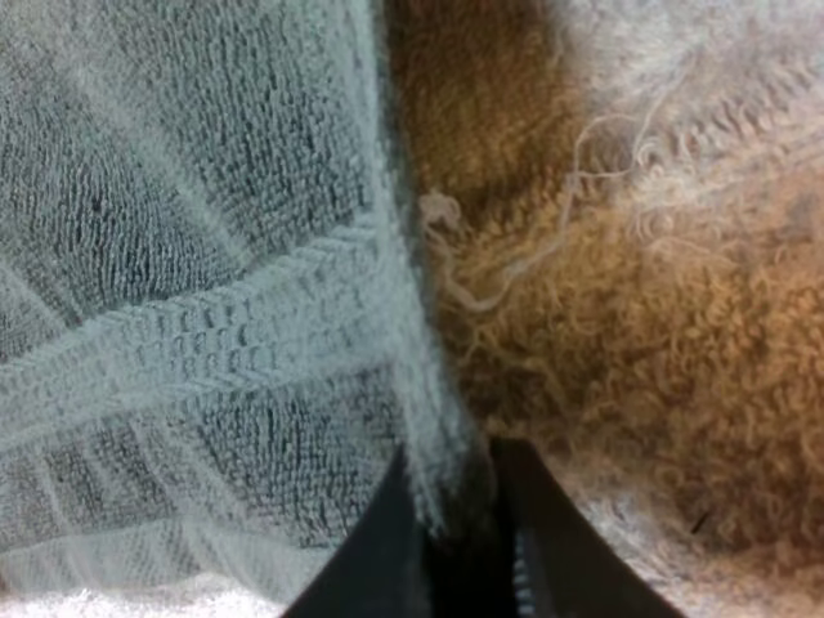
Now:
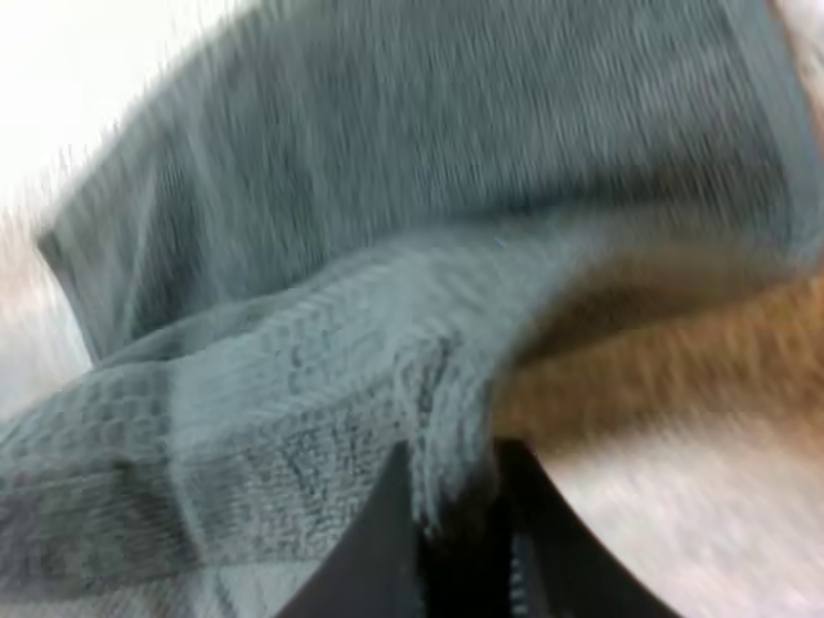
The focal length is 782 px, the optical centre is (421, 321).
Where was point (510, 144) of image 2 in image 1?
hidden
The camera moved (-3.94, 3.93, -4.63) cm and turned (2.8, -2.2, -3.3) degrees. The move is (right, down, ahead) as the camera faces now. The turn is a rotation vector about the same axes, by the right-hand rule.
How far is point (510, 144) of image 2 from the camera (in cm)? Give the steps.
Match in image 1: hidden, so can't triangulate
Depth ~ 21.8 cm
